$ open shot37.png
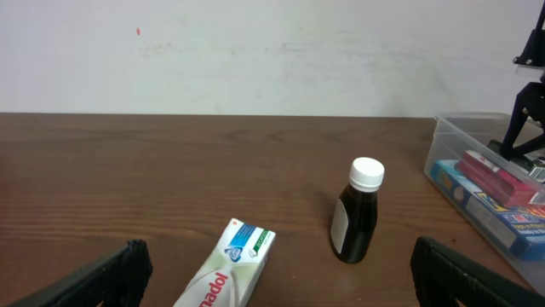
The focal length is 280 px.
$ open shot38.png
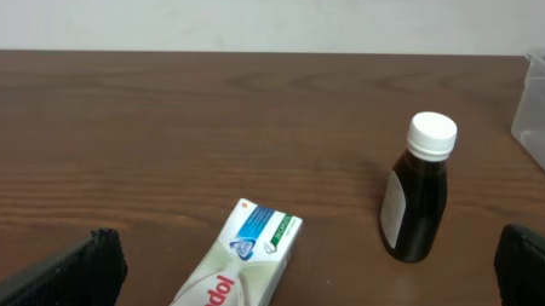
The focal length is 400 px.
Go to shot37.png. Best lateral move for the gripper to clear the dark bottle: left.
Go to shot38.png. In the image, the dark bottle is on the right.
